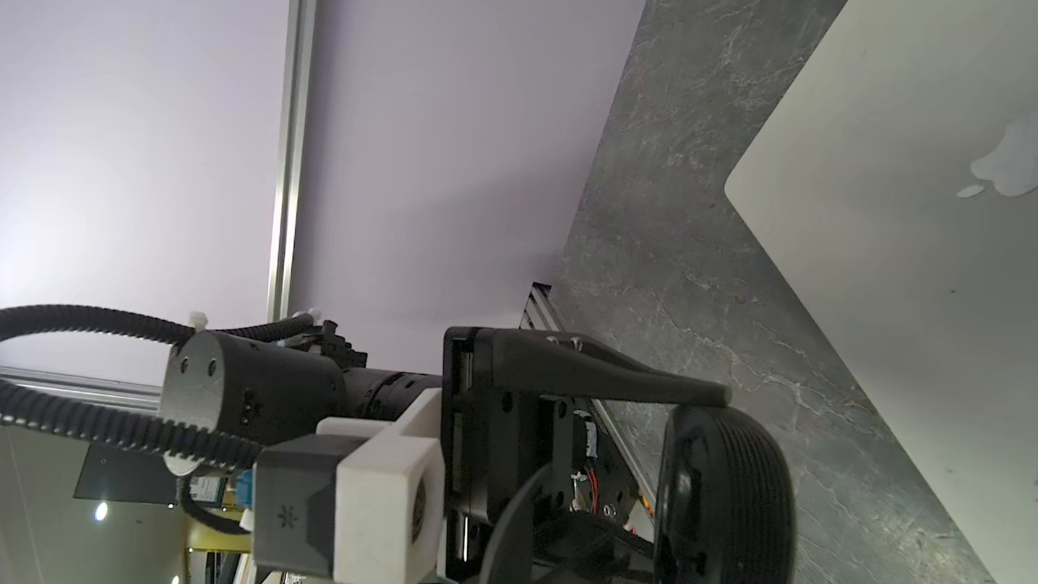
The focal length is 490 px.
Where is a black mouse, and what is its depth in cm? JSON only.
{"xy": [727, 524], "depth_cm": 12.3}
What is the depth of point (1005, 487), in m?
0.19
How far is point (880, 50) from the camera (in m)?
0.27
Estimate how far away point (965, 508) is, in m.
0.20
